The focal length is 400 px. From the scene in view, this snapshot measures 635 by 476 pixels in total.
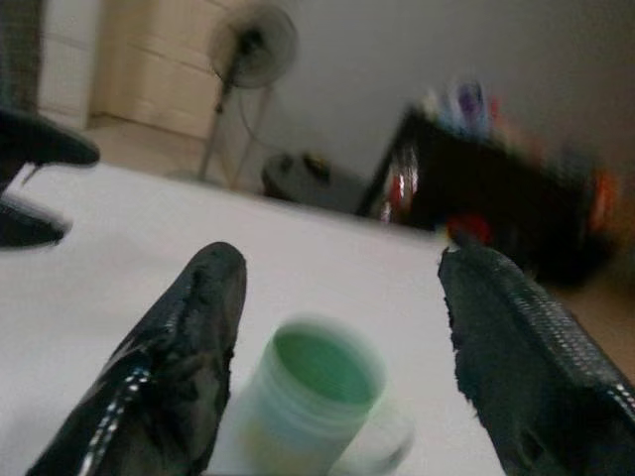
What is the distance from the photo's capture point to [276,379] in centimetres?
22.8

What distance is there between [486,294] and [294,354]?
0.213 meters

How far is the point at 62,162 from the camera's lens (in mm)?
234

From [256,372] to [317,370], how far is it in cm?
4.7

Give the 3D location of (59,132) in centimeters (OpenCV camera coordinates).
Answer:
(-14.5, -5.6, 22.4)

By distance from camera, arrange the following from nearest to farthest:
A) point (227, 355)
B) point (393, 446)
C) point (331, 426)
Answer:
point (227, 355) < point (331, 426) < point (393, 446)

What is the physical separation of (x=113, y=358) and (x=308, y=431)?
18.5cm

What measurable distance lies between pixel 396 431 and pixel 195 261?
0.291 meters

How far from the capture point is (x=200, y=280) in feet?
0.246

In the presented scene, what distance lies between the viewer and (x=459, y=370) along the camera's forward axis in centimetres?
8.6

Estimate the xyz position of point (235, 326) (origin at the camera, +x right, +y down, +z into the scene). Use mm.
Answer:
(-18, 21, 88)

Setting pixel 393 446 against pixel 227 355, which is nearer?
pixel 227 355

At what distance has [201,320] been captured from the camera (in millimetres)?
70

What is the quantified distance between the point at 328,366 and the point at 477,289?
21.4cm

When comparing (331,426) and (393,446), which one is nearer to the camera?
(331,426)

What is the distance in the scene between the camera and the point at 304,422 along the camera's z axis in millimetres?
220

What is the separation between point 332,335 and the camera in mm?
273

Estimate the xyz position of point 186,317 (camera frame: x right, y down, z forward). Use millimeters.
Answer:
(-22, 14, 67)

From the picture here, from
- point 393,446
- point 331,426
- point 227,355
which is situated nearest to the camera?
point 227,355

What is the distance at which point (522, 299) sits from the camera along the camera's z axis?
0.068 m

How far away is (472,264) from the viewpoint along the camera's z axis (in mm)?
81
